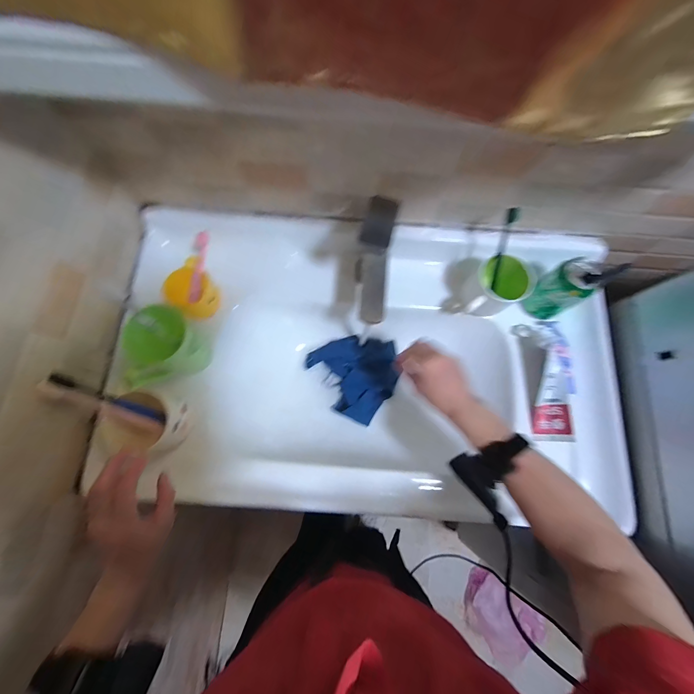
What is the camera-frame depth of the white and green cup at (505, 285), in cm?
50.7
